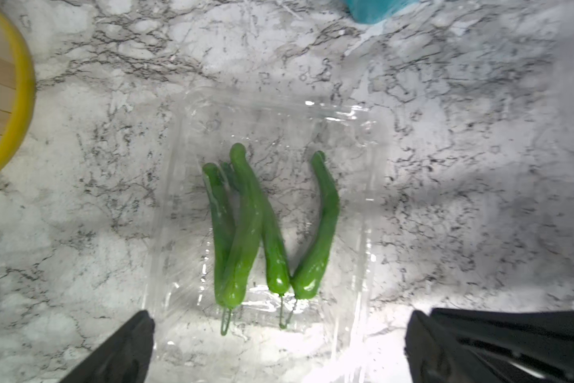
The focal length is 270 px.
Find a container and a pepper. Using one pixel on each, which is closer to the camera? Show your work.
Container: pixel (260, 366), depth: about 20.9 cm
Pepper: pixel (247, 238), depth: about 18.5 cm
Depths: 18.5 < 20.9
Closer: pepper
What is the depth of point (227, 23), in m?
0.223
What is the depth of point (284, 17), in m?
0.222
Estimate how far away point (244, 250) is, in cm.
18.2
